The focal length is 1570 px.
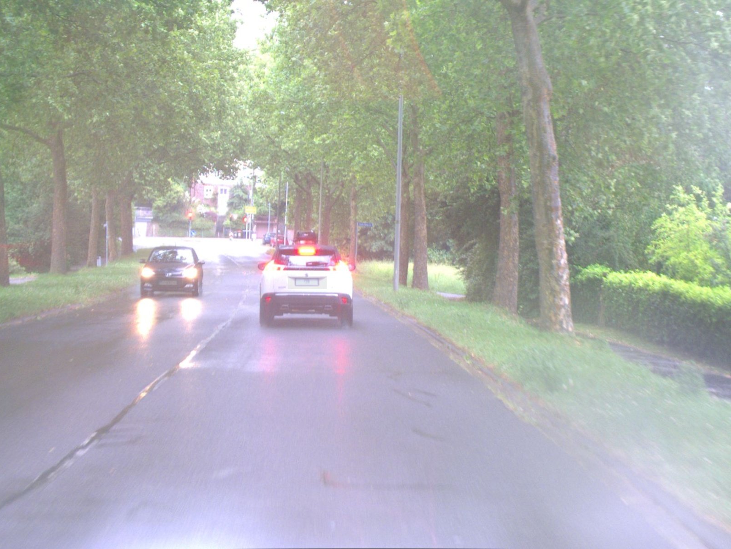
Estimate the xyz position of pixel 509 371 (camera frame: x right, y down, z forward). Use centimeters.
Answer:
(168, 112, 1833)

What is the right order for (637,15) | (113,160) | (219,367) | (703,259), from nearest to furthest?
(219,367) → (637,15) → (703,259) → (113,160)

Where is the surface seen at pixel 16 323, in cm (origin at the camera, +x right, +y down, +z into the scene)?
(-613, 85, 2743)

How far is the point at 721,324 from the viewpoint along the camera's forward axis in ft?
132

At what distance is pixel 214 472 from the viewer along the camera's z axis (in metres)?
10.4

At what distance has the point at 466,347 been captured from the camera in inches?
907

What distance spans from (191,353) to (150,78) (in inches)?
1019

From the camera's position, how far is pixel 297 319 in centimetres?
2862

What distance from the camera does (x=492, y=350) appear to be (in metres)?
21.2

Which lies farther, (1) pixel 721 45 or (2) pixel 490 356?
(1) pixel 721 45

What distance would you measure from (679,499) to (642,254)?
53759 mm

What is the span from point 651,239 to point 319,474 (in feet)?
187

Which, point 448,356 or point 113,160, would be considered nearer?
point 448,356

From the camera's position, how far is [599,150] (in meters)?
37.1

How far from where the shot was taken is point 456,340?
80.0 ft

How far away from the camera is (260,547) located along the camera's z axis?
26.0ft

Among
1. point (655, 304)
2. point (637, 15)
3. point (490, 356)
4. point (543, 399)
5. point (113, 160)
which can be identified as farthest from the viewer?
point (113, 160)

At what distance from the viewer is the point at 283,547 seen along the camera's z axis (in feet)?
25.7

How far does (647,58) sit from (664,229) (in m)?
30.9

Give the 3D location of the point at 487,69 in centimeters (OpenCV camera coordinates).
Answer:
(293, -485, 3744)

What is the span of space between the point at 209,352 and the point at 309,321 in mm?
8545

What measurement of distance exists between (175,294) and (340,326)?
1977 cm
